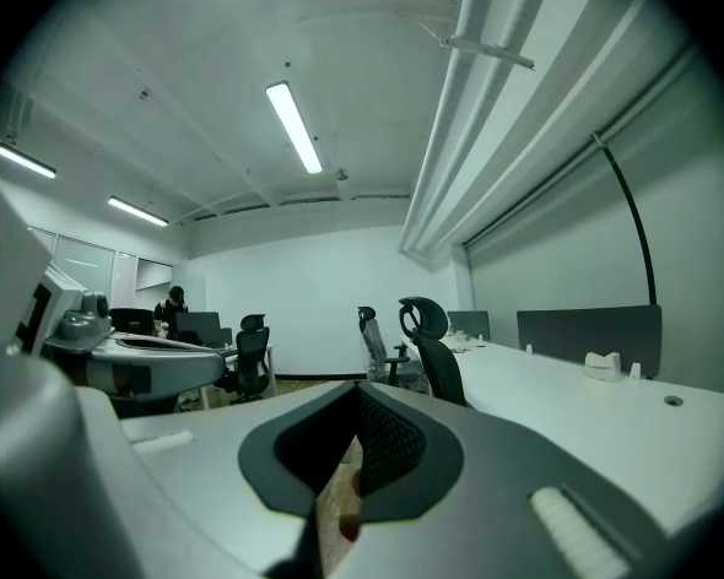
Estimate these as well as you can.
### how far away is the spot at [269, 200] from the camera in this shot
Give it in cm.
It's roughly 302 cm from the lens.

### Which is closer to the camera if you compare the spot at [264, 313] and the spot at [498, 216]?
The spot at [498, 216], it seems.

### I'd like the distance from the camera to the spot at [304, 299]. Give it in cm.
Somewhere near 294 cm.

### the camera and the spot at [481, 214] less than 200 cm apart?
Yes

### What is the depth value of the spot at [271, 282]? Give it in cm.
Roughly 301 cm.

